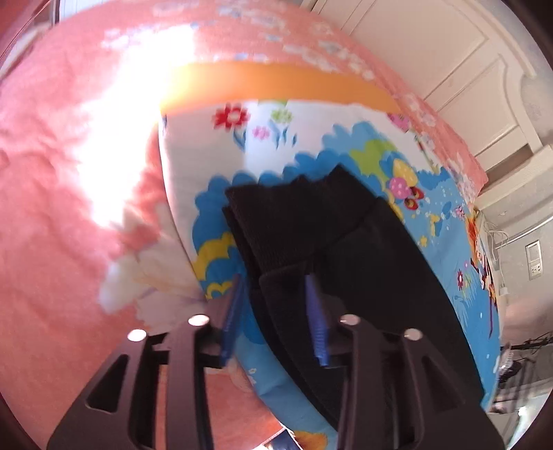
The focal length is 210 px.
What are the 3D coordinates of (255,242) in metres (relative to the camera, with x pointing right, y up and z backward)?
(-0.014, -0.009, -0.145)

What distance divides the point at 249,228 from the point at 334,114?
0.822 ft

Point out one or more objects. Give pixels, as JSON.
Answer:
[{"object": "pink blanket", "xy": [52, 194]}]

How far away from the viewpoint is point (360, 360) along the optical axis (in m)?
0.05

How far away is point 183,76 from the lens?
226 mm

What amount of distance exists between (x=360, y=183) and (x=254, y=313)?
0.513 feet

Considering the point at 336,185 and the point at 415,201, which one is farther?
the point at 415,201

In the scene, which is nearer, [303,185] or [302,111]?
[303,185]

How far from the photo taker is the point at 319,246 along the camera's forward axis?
0.15 m

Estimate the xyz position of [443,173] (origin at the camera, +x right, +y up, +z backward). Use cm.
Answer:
(42.0, 13.9, -40.7)

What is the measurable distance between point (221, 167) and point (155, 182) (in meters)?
0.06

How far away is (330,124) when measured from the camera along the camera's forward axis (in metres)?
0.28

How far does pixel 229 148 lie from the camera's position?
203mm

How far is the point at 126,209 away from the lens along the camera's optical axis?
0.15 m

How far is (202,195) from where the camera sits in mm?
178

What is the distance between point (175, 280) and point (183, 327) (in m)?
0.09

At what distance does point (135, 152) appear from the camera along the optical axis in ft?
0.56

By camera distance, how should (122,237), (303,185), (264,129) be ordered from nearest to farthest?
(122,237) < (303,185) < (264,129)
